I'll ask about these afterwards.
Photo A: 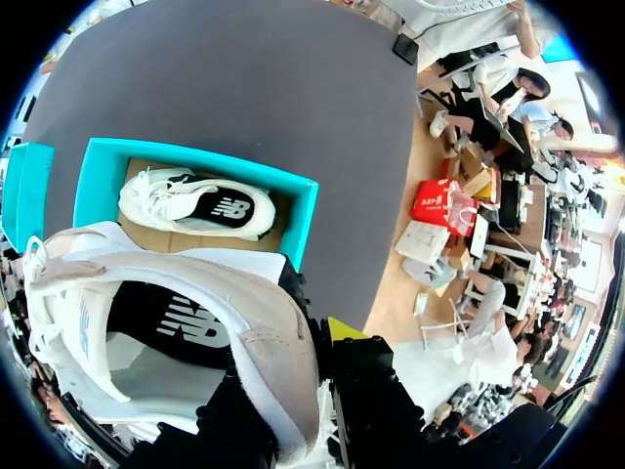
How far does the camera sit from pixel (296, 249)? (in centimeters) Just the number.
25.1
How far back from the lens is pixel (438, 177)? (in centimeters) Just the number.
135.2
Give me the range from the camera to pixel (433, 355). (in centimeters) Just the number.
168.2
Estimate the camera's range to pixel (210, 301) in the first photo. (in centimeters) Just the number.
7.0
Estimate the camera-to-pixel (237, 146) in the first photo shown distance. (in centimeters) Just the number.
33.5
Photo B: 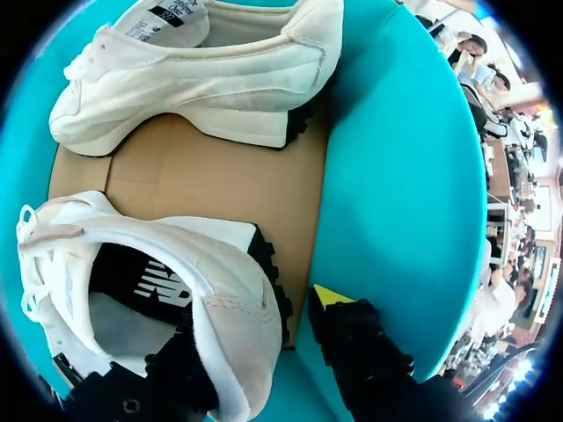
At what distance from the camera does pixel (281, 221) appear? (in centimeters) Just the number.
15.5
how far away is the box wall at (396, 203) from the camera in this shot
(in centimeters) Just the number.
7.5
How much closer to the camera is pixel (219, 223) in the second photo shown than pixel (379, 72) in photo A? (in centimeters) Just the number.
24.6
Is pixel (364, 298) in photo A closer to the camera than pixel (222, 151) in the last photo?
no
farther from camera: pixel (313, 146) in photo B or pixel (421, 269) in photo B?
pixel (313, 146) in photo B
